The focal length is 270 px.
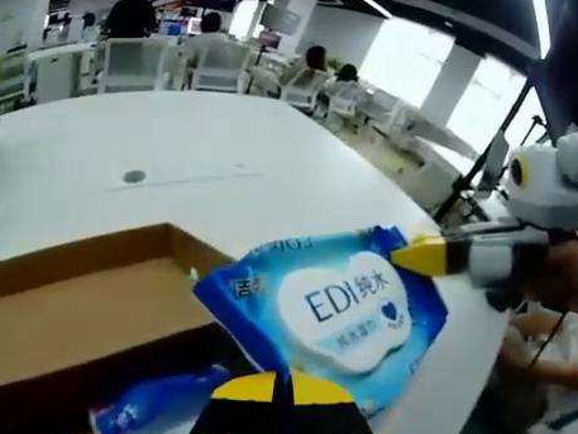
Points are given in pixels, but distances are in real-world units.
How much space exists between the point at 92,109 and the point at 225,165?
48.9 centimetres

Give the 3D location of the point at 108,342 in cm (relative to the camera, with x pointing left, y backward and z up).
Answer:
(12.3, -13.5, -8.0)

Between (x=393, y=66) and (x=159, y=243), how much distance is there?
5233 mm

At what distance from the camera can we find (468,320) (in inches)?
16.13

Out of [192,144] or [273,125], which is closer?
[192,144]

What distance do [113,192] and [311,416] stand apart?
42.3 cm

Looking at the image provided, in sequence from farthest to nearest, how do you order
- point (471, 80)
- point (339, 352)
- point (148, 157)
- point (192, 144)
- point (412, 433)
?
point (471, 80) > point (192, 144) > point (148, 157) > point (412, 433) > point (339, 352)

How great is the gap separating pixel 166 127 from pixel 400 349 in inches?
25.93

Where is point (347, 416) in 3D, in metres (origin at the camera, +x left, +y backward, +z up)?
(-0.019, -0.065, -0.062)

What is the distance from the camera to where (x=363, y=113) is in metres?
4.03

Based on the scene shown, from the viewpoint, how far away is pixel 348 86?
116.16 inches

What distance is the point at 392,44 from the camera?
158.42 inches

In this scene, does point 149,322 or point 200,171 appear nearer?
point 149,322

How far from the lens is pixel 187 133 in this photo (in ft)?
1.94

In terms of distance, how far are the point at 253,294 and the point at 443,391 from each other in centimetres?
34.6

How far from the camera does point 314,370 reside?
11.6 centimetres

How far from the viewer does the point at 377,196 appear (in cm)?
65.7

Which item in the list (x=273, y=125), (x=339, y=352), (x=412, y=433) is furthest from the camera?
(x=273, y=125)

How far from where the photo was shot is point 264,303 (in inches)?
4.99

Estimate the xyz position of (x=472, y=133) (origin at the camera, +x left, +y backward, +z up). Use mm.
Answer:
(-2919, -3420, 1435)

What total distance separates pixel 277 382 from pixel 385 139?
4.78 m

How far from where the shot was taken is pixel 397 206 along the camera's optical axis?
65.9 cm

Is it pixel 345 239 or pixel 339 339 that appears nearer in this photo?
pixel 339 339
